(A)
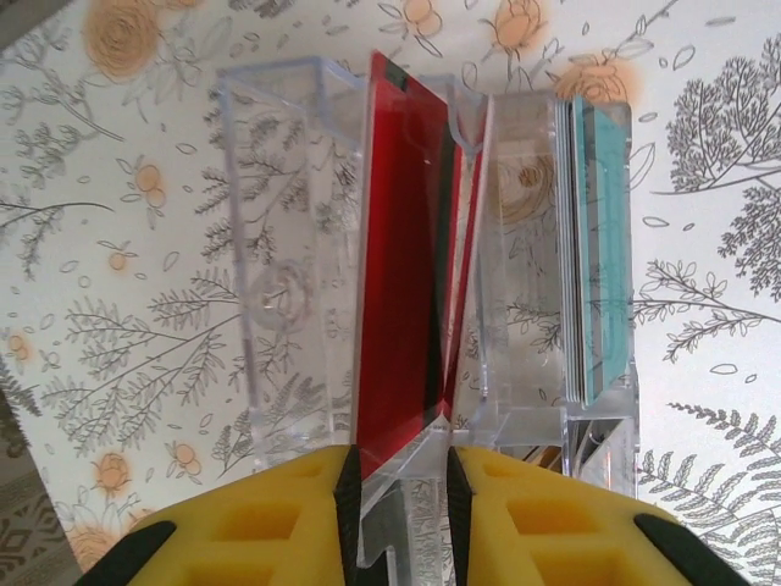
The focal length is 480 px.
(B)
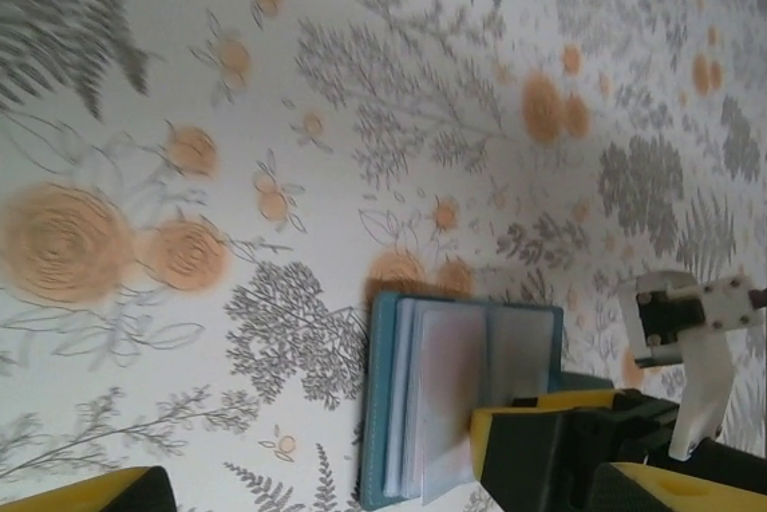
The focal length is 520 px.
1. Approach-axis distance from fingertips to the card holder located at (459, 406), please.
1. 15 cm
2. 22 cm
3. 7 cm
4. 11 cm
1
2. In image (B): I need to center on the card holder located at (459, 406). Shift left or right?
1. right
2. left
1
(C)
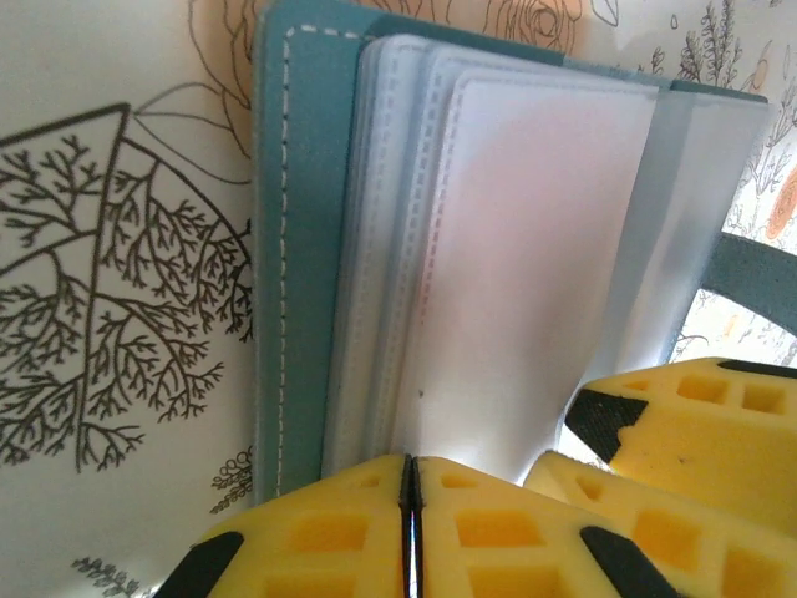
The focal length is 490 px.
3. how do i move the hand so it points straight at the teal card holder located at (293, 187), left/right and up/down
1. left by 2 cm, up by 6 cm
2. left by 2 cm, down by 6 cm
1
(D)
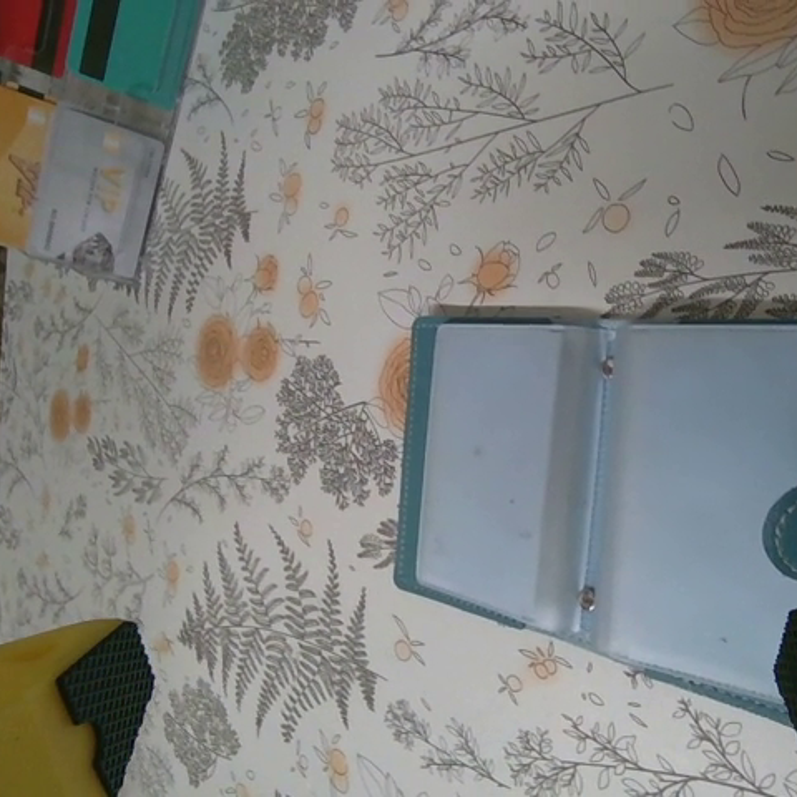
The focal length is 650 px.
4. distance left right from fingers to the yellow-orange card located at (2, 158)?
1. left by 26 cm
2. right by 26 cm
1
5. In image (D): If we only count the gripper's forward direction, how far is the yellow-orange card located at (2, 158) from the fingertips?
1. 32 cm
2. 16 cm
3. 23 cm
1
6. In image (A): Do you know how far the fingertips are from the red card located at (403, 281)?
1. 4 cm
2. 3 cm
1
